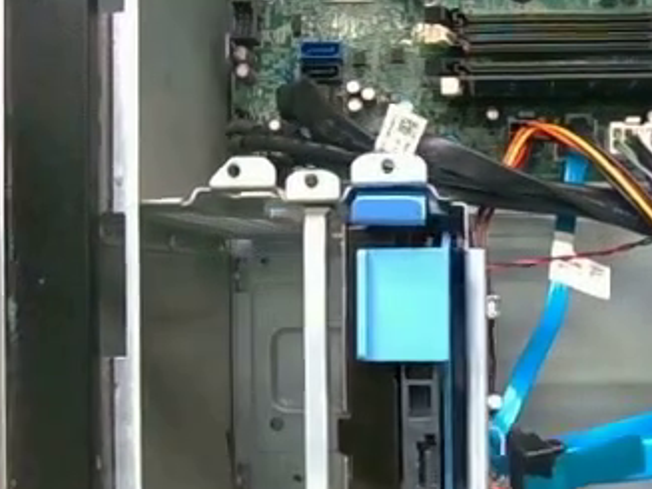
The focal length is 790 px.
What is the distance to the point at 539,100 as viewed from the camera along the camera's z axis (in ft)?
1.020

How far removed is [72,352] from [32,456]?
0.024 m

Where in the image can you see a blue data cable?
(627,446)

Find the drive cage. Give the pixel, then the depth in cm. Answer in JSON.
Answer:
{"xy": [262, 384], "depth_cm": 34.4}

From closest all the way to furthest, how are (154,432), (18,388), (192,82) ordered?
(18,388) < (154,432) < (192,82)

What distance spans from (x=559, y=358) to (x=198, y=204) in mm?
193

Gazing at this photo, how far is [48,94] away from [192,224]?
0.333 ft

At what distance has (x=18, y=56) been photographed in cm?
18.2

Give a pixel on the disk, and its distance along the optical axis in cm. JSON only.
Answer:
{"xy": [405, 294], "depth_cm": 18.2}

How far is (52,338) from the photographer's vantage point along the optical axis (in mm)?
178

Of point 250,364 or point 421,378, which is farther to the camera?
point 250,364

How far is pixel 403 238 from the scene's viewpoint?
190 mm

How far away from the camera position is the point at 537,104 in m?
0.311

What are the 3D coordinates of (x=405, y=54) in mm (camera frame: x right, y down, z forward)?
(33, -78, 326)

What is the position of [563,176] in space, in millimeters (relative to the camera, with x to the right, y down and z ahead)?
(86, -25, 279)

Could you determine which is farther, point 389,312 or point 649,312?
point 649,312

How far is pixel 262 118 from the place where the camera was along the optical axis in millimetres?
334

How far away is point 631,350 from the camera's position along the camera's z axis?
324mm

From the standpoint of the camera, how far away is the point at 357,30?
330 millimetres

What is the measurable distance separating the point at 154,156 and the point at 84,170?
7.1 cm
